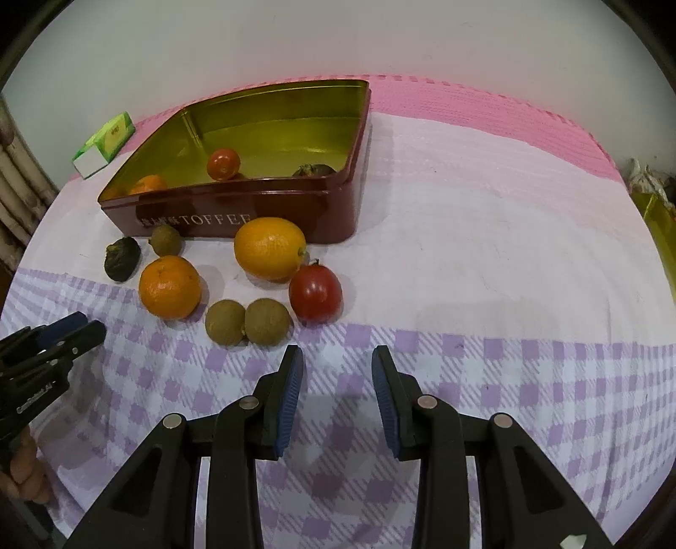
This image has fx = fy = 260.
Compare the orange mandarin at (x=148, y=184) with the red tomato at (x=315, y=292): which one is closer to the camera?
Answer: the red tomato
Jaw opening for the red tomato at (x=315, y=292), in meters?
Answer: roughly 0.026 meters
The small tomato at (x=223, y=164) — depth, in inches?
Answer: roughly 7.3 inches
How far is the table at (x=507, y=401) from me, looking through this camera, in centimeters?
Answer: roughly 10.7 centimeters
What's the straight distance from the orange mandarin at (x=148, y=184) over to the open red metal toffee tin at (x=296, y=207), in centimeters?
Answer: roughly 16.1 centimeters
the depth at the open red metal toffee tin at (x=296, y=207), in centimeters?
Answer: roughly 13.6 centimeters
